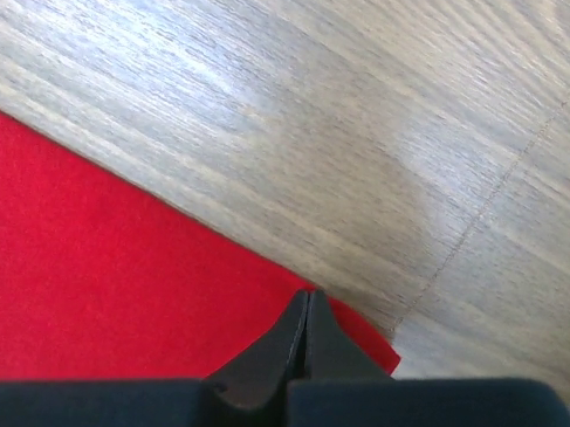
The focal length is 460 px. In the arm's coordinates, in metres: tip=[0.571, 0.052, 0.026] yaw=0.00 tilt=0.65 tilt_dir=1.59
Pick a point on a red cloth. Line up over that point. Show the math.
Red cloth: at (91, 261)
Where the gripper would land: (311, 295)
Error right in the picture ≈ -0.073 m
Error up in the picture ≈ 0.012 m
Picture right, in the arm's axes = (cos(yaw), sin(yaw)) = (cos(0.00), sin(0.00)) = (1.000, 0.000)
Picture up, in the arm's axes = (-sin(yaw), cos(yaw)) = (0.000, 1.000)
Move = error right * picture right + error up * picture up = -0.073 * (1.000, 0.000) + 0.012 * (0.000, 1.000) = (-0.073, 0.012) m
Target = tip + move = (0.571, 0.052) + (-0.073, 0.012) = (0.498, 0.064) m
Length of the move = sqrt((-0.073)^2 + 0.012^2) = 0.074 m
Lined up before moving (within 0.02 m)? 0.074 >= 0.02, so no
